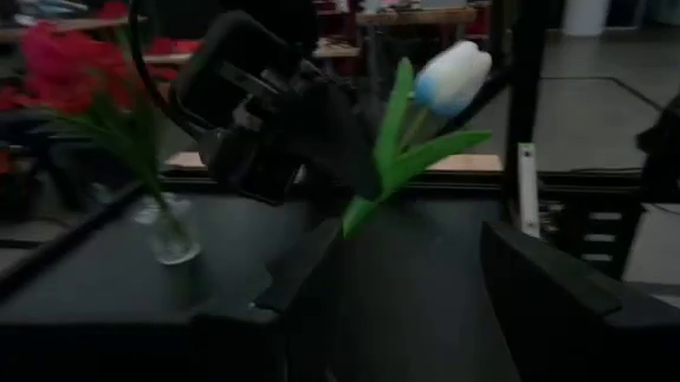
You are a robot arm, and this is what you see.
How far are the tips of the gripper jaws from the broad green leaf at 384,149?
About 14 centimetres.
